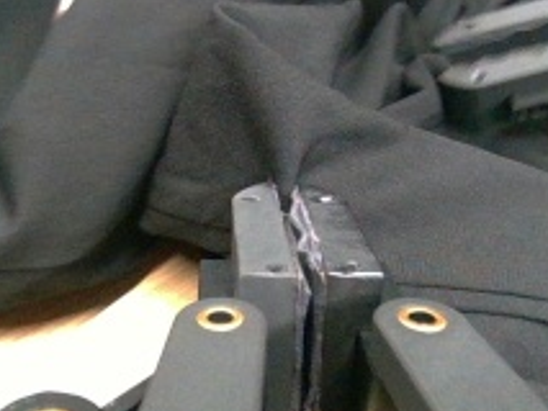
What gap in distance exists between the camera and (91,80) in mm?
130

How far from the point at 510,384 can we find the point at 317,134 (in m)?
0.072

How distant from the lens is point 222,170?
123 mm

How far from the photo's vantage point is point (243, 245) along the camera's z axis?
0.292 feet

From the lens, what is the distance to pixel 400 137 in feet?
0.447

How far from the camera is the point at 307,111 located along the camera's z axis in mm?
119

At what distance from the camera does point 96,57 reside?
5.17 inches

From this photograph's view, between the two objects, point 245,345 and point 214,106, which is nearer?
point 245,345

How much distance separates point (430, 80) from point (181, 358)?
0.150 metres

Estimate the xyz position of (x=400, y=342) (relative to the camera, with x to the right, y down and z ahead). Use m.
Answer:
(0.015, 0.017, 0.070)

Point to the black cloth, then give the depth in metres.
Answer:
(402, 173), 0.132 metres

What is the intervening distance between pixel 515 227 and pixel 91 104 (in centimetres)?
10.3

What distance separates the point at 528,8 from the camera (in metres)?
0.188

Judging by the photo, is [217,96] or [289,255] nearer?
[289,255]

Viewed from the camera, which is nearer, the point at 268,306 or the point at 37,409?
the point at 37,409

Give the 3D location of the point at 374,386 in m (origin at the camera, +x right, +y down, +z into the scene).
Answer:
(0.013, 0.024, 0.075)

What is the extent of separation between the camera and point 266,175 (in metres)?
0.124

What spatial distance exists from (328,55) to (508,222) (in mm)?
61
